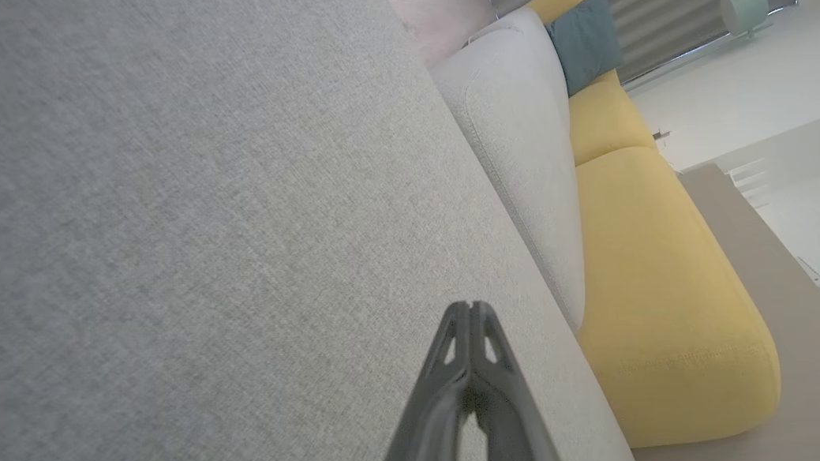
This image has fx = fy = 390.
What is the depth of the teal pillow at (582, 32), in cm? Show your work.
Real span ≈ 42.8 cm
Edges: (574, 7), (598, 76)
Apparent span = √((598 − 574)² + (76 − 7)²) = 73 px
Distance = focal length × real span / apparent span = 390 × 42.8 / 73 = 228.7 cm
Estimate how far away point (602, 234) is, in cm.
115.3
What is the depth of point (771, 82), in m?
2.05
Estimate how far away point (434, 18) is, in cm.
167.4
